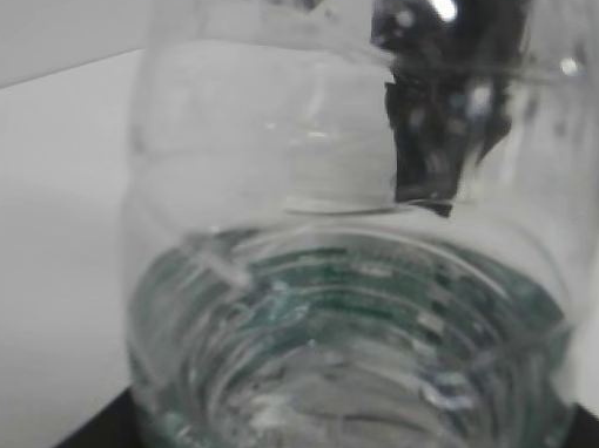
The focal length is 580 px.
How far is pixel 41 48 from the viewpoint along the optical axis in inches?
19.21

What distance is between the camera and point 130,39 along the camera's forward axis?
0.580m

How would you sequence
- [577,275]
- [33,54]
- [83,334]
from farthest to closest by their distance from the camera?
[33,54] → [577,275] → [83,334]

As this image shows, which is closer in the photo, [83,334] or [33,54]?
[83,334]

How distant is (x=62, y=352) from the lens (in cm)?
18.0

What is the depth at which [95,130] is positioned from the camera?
0.367m

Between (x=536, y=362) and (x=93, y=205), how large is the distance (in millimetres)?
201

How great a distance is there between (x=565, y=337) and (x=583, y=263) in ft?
0.228

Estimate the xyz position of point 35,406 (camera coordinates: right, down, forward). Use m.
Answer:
(-0.070, 0.049, 0.160)

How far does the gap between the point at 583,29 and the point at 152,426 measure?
0.596m

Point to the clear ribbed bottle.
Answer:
(361, 296)

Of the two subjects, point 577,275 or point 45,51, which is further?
point 45,51

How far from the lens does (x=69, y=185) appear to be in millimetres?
291

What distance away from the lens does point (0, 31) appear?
1.471 feet

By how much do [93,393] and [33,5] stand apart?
40.9 cm

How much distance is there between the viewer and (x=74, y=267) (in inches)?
8.80

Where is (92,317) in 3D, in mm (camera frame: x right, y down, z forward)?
(-68, 31, 196)

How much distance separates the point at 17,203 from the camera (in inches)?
10.60
